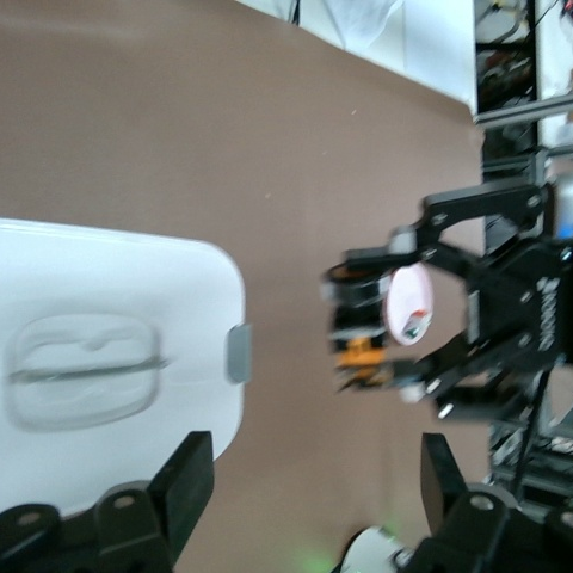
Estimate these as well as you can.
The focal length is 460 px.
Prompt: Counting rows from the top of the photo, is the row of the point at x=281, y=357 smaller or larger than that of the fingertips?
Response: The row number is smaller for the point at x=281, y=357.

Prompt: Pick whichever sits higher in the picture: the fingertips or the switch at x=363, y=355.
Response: In the picture, the switch at x=363, y=355 appears higher than the fingertips.

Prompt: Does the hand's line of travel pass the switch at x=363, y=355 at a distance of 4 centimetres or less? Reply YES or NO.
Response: YES

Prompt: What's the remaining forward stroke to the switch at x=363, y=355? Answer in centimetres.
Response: The approach depth from the fingertips to the switch at x=363, y=355 is about 11.8 centimetres.

